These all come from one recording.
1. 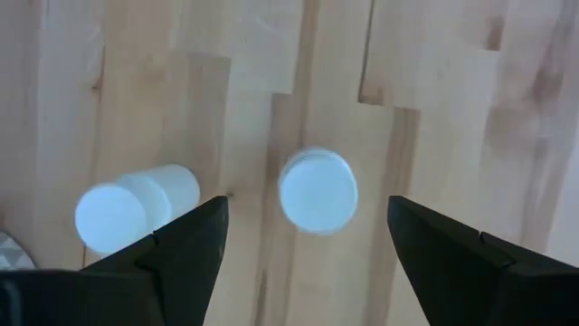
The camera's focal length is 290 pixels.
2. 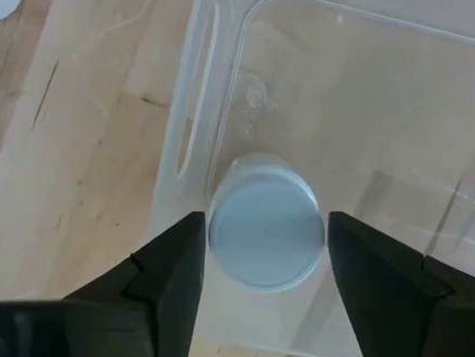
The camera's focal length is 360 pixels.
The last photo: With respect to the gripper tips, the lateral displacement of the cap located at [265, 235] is 0.4 centimeters left.
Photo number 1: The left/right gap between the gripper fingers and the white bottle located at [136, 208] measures 8.1 centimeters left.
